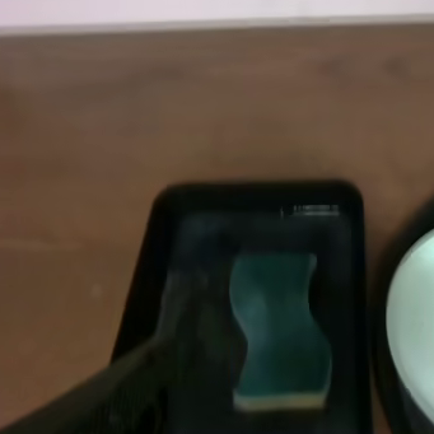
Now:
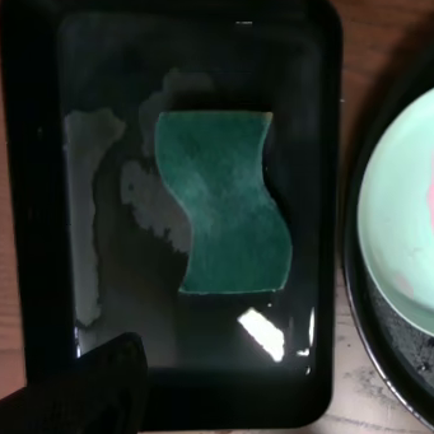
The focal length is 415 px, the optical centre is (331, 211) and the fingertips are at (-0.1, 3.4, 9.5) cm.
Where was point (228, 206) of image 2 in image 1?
[280, 320]
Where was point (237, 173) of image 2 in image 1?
[288, 296]
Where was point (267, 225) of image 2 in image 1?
[311, 337]
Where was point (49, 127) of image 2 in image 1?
[157, 280]
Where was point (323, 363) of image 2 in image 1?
out of view
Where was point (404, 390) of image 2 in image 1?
out of view
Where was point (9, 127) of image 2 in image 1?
[133, 279]
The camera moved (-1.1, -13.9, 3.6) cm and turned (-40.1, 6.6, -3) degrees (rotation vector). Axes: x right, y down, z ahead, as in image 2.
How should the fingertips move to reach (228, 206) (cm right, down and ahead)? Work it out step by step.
Match in image 1: (280, 320)
Lens distortion: small
Without the rotation = (280, 320) rotated by (40.1, -6.6, 3) degrees = (225, 8)
Parallax in y = 8 - 206 = -198 px
Pixels from centre = 8 - 211 = -203 px
Depth = (focal length × move down - pixels from centre × move ahead) / parallax = (415 × (-13.9) - (-203) × 3.6) / (-198) = (-5768.5 - (-730.8)) / (-198) = -5037.7 / (-198) = 25.4 cm
Right of the camera = (x - centre x) × depth / focal length = (228 - 331) × 25.4 / 415 = -6.3 cm
Down from the camera = (y - centre y) × depth / focal length = (206 - 211) × 25.4 / 415 = -0.3 cm
Offset = (right, down, depth) - fingertips = (-6.3, -0.3, 25.4) - (-0.1, 3.4, 9.5) = (-6.2, -3.7, 15.9) cm
Is that point where the fingertips would close? no
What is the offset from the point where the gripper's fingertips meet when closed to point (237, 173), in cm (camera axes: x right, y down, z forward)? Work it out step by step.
Match in image 1: (288, 296)
Lens distortion: small
Without the rotation = (288, 296) rotated by (40.1, -6.6, 3) degrees = (232, -21)
Parallax in y = -21 - 173 = -194 px
Pixels from centre = -21 - 211 = -232 px
Depth = (focal length × move down - pixels from centre × move ahead) / parallax = (415 × (-13.9) - (-232) × 3.6) / (-194) = (-5768.5 - (-835.2)) / (-194) = -4933.3 / (-194) = 25.4 cm
Right of the camera = (x - centre x) × depth / focal length = (237 - 331) × 25.4 / 415 = -5.8 cm
Down from the camera = (y - centre y) × depth / focal length = (173 - 211) × 25.4 / 415 = -2.3 cm
Offset = (right, down, depth) - fingertips = (-5.8, -2.3, 25.4) - (-0.1, 3.4, 9.5) = (-5.7, -5.7, 15.9) cm
Is that point where the fingertips would close? no
